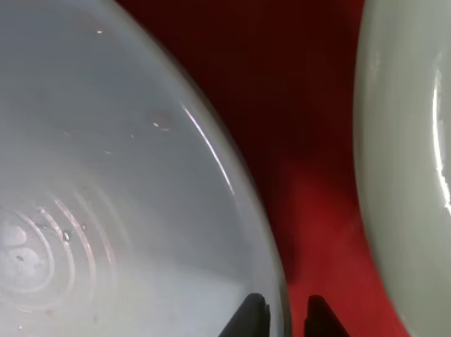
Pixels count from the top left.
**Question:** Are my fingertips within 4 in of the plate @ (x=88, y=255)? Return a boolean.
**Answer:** true

